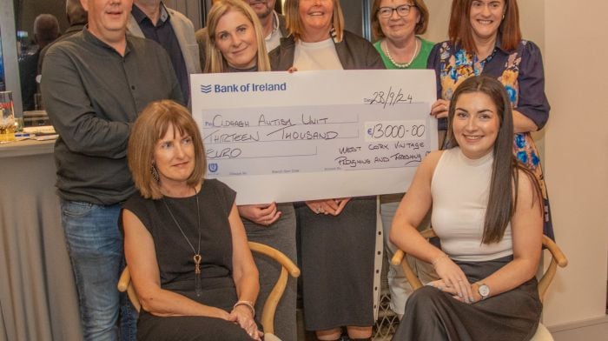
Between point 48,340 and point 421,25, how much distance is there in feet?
7.00

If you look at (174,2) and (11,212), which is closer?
(11,212)

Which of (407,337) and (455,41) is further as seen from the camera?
(455,41)

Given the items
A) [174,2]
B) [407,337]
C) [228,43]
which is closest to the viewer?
[407,337]

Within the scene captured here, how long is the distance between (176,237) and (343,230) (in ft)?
2.77

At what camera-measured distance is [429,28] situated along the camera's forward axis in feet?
12.7

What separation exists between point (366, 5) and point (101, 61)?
9.38ft

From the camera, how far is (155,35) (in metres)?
2.87

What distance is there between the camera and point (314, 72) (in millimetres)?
2631

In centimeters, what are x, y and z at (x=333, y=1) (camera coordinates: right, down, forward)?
(13, -72, 275)

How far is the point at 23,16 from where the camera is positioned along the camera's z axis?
445 cm

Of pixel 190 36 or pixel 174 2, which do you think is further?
pixel 174 2

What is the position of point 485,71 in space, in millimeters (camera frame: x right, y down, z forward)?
(776, -420, 2756)

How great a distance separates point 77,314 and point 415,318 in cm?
148

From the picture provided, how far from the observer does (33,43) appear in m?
4.49

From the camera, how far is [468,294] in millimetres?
2201

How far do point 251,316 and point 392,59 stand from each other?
1377 millimetres

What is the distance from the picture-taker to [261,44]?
2.61 metres

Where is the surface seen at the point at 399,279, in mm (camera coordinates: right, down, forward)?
(444, 509, 3020)

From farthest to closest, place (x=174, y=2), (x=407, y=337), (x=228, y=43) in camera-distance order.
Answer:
(x=174, y=2)
(x=228, y=43)
(x=407, y=337)

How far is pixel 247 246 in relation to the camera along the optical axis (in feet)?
7.66

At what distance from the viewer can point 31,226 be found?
8.66 ft

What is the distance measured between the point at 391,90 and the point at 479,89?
0.49m
